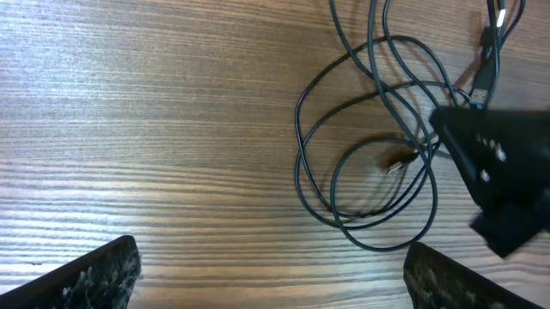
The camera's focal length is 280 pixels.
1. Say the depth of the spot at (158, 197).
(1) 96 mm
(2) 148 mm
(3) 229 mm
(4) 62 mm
3
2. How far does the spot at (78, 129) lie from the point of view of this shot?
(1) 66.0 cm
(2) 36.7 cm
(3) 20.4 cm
3
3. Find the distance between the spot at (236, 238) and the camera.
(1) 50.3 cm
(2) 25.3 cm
2
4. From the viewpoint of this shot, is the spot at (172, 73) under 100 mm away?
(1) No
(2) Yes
1
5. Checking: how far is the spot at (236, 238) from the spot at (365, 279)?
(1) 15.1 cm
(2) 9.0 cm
1
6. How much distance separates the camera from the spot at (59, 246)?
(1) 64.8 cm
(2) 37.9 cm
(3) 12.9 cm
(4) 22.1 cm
4
